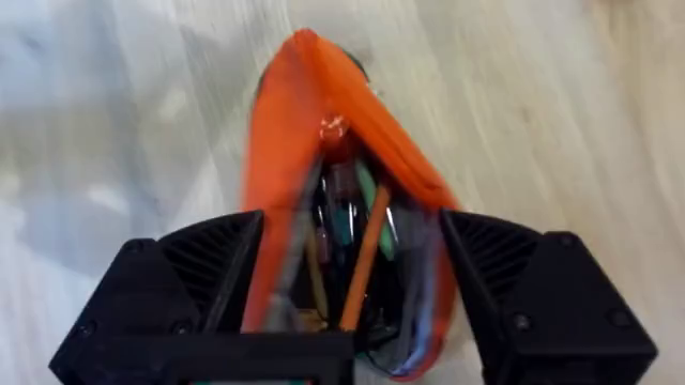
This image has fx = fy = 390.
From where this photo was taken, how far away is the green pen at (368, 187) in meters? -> about 0.235 m
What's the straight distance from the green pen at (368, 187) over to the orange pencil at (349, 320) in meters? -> about 0.079 m
